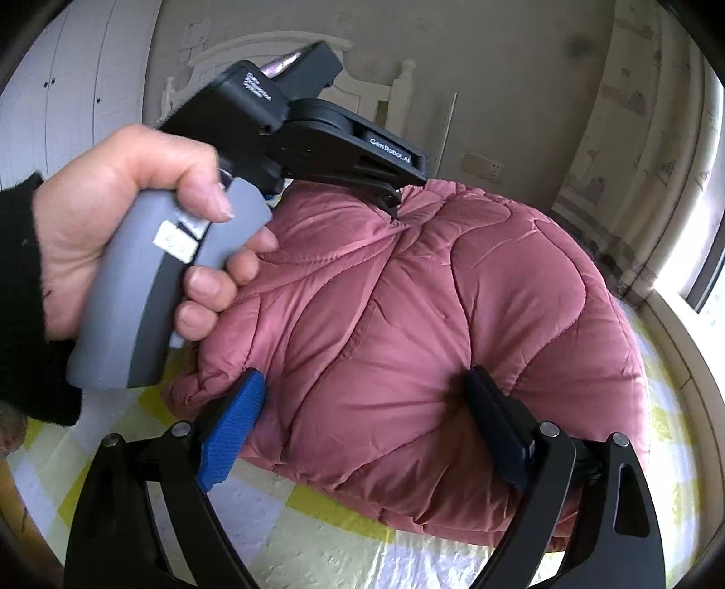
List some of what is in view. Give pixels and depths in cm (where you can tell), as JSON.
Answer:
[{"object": "white headboard", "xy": [399, 91], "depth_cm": 92.0}, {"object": "bed", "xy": [317, 521], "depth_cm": 8.9}, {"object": "black sleeve", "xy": [23, 295]}, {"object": "pink puffer jacket", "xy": [408, 317]}]

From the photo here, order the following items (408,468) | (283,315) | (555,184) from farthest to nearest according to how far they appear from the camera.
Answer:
(555,184)
(283,315)
(408,468)

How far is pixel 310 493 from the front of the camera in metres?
0.098

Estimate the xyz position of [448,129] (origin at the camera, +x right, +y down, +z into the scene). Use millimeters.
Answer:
(338, -692, 954)

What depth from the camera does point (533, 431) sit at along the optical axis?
68mm

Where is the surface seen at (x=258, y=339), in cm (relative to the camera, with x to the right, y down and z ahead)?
(-4.2, 1.5, 10.7)

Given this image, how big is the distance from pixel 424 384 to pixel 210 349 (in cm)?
8.5

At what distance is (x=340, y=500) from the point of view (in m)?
0.095

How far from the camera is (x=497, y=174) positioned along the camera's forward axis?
973mm

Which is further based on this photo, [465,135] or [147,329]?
[465,135]

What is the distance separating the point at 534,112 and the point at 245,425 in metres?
1.255

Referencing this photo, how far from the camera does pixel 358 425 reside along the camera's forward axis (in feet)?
0.299

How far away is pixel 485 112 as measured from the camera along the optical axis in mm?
853

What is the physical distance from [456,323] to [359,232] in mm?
57

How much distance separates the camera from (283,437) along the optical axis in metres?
0.097

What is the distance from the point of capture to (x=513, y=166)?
0.928 metres

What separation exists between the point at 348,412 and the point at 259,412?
0.036 meters

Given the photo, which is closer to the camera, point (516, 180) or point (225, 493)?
point (225, 493)
